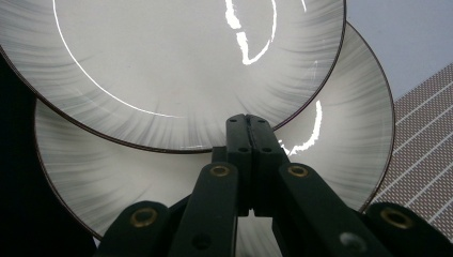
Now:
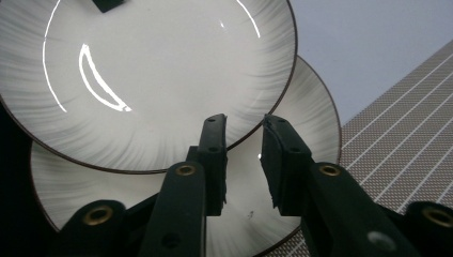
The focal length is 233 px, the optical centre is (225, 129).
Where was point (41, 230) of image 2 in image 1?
[50, 199]
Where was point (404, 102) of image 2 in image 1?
out of view
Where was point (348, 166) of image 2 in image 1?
[388, 155]
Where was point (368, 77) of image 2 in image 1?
[417, 54]
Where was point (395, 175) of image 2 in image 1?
[441, 169]
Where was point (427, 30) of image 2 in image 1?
out of view
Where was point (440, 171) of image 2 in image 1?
out of view
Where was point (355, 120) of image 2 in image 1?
[399, 103]
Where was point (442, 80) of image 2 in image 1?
out of view
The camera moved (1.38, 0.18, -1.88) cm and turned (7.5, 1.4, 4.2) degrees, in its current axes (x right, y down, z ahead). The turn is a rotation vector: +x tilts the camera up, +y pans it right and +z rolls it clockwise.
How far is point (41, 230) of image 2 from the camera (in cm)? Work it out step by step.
Match in image 1: (50, 199)
Lens distortion: small
With the camera's turn undone = (50, 199) rotated by (-7.5, -1.4, -4.2) degrees = (38, 250)
Shift in y = 250 - 230 = 20 px
Pixels from centre = 250 - 129 = 121 px
Depth = (focal length · move down - pixels from centre · move ahead) / shift = (233 · 0.18 - 121 · (-1.88)) / 20 = (41.94 - (-227.48)) / 20 = 269.42 / 20 = 13.5 cm
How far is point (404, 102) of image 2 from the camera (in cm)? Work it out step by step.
Match in image 1: out of view, so can't triangulate
Estimated depth ≈ 20.1 cm
